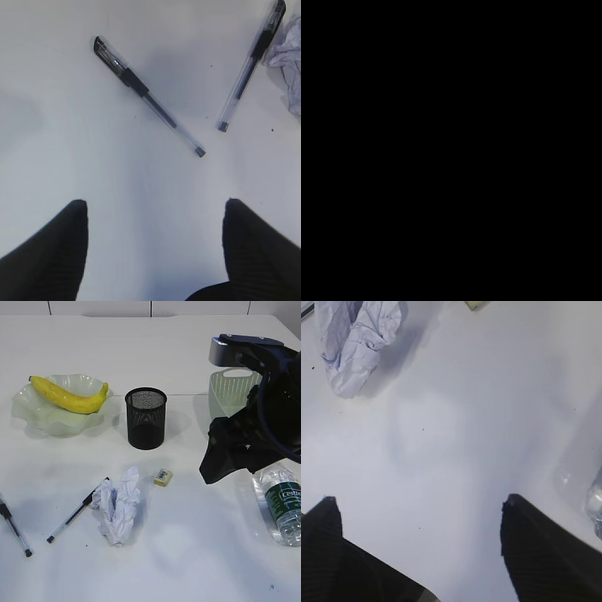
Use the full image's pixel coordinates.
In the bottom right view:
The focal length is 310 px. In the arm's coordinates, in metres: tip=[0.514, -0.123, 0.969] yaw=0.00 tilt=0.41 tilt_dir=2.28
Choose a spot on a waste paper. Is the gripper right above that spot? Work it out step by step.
Waste paper: pixel (360, 335)
Going straight down, the gripper lands at: (466, 444)
Gap right in the picture ≈ -0.088 m
Gap up in the picture ≈ 0.097 m
Picture right, in the arm's axes = (cos(yaw), sin(yaw)) = (cos(0.00), sin(0.00)) = (1.000, 0.000)
Picture up, in the arm's axes = (-sin(yaw), cos(yaw)) = (0.000, 1.000)
Move = gap right × picture right + gap up × picture up = -0.088 × (1.000, 0.000) + 0.097 × (0.000, 1.000) = (-0.088, 0.097) m
Target = tip + move = (0.514, -0.123) + (-0.088, 0.097) = (0.426, -0.026) m
Length of the move = √((-0.088)² + 0.097²) = 0.131 m
Lined up (within 0.02 m)? 0.131 ≥ 0.02, so no
